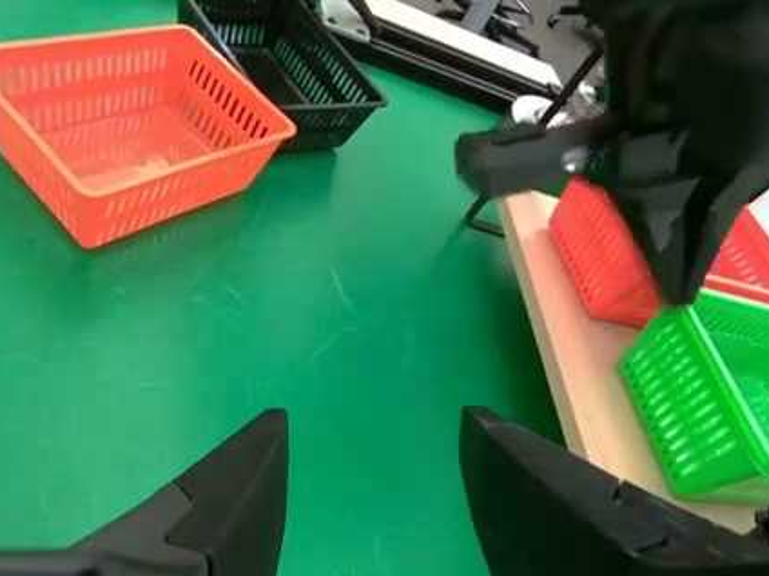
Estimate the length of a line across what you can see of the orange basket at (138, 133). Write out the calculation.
Real size: about 14.6 cm
Edges: (5, 157), (232, 69)
Apparent size = sqrt((232 - 5)^2 + (157 - 69)^2) = 243 px
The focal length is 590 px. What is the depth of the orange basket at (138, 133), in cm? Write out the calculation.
Distance from the camera = focal length * real size / apparent size = 590 * 14.6 / 243 = 35.4 cm
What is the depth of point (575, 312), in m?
0.37
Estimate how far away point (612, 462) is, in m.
0.31
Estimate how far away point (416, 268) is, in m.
0.41
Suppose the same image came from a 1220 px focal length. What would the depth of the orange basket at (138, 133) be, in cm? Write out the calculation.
Distance from the camera = focal length * real size / apparent size = 1220 * 14.6 / 243 = 73.3 cm
